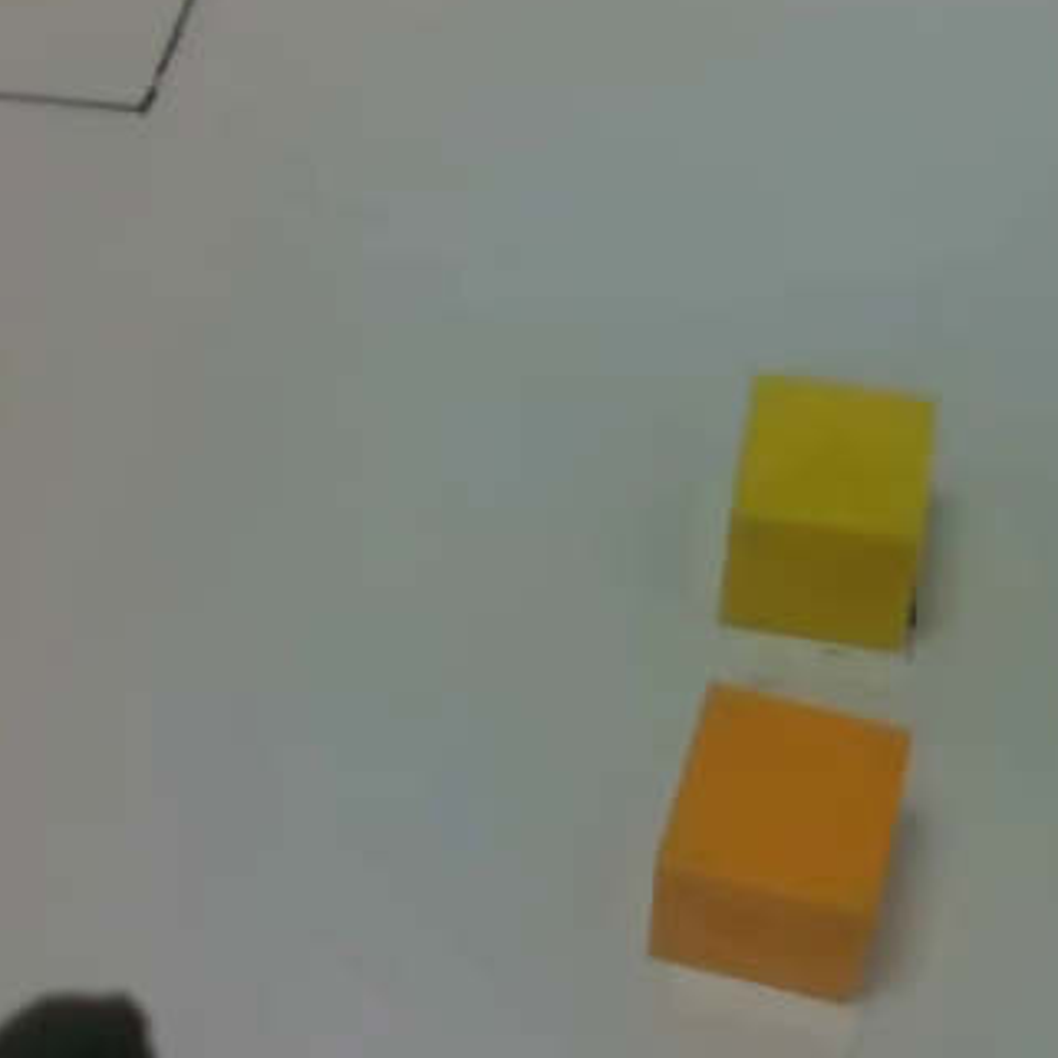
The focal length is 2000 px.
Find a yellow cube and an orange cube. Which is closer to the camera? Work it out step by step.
Yellow cube: pixel (832, 496), depth ≈ 41.2 cm
Orange cube: pixel (789, 805), depth ≈ 36.9 cm
Depths: 36.9 < 41.2
Closer: orange cube
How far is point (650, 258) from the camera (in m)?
0.505
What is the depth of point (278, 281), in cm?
48.5
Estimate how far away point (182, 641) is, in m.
0.419
